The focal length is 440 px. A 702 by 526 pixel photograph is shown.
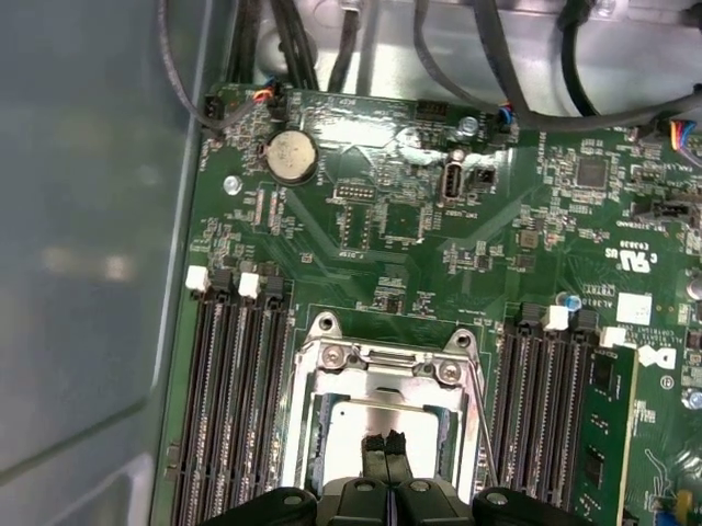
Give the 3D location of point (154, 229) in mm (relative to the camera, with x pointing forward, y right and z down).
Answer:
(160, -72, -15)

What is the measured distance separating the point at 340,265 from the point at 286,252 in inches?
0.90

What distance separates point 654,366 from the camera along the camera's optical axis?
0.172 meters

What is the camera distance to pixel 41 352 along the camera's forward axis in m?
0.110

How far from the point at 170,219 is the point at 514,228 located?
138 mm

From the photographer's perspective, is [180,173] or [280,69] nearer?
[180,173]

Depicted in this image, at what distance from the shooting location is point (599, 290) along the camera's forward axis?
174mm

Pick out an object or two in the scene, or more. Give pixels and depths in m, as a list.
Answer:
- closed cover [324, 363]: 0.171 m
- cpu [357, 421]: 0.167 m

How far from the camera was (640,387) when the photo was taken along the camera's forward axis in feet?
0.564

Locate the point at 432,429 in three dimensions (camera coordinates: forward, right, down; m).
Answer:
(0.167, 0.032, 0.061)

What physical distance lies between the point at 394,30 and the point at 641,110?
0.108 meters

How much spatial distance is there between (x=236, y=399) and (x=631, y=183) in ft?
0.600

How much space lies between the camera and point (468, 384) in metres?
0.171

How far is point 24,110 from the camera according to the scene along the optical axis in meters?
0.097

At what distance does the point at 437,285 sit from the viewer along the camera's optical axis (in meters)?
0.177

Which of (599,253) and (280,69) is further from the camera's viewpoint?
(280,69)

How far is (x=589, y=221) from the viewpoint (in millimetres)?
175

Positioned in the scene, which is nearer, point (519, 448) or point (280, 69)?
point (519, 448)
